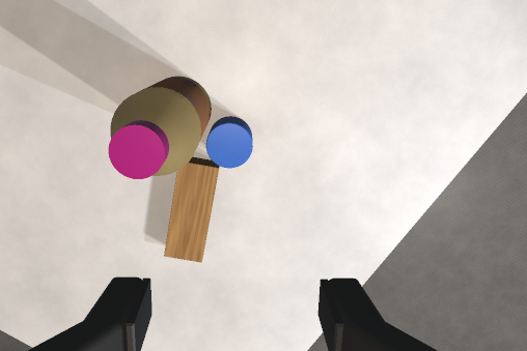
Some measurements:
Gripper-to-surface at [47, 321] alignment offset, please. Measure in inches. A rough figure will do.
left 7 inches and down 8 inches

Quick one: depth of the cylinder? Measure in inches. A rough figure will do.
roughly 13 inches

What is the remaining forward travel for the fingers to reach the block? Measure in inches. A rough figure will do.
roughly 9 inches

Side of the block with respect to the end effector: left or right?
left

Would the gripper still be short of the bottle after advancing 2 inches in the direction it points?
yep

How far does the TCP still need to travel forward to reach the level of the surface at [47, 321]? Measure in inches. A rough figure will do.
roughly 10 inches

